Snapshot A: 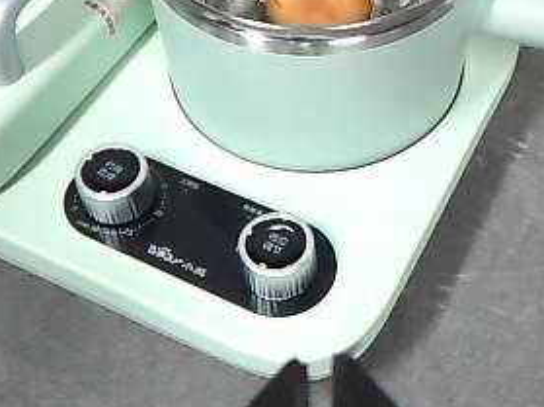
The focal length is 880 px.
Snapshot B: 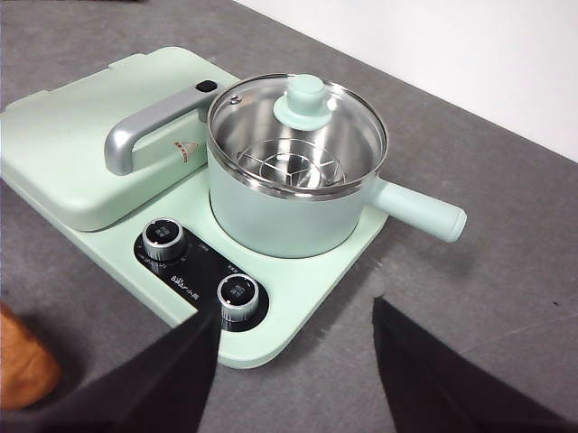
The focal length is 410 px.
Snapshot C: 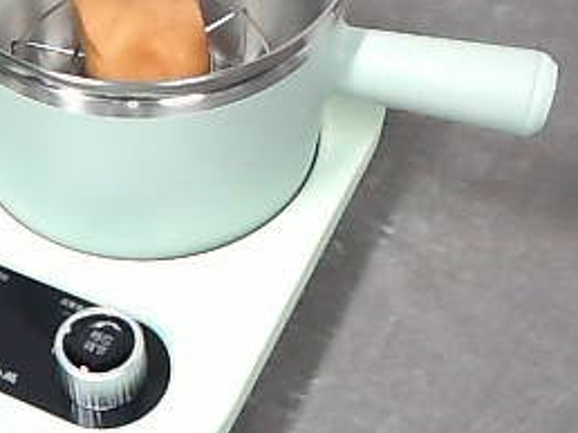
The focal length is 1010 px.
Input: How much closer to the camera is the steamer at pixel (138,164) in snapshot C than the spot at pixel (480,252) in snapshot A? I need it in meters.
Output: 0.090 metres
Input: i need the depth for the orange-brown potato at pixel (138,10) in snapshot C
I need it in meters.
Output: 0.382 metres
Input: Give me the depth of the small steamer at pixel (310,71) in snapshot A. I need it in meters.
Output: 0.358 metres
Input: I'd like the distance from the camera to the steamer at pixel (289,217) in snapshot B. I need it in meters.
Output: 0.323 metres
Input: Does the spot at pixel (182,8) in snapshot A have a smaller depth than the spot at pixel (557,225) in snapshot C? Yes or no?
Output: yes
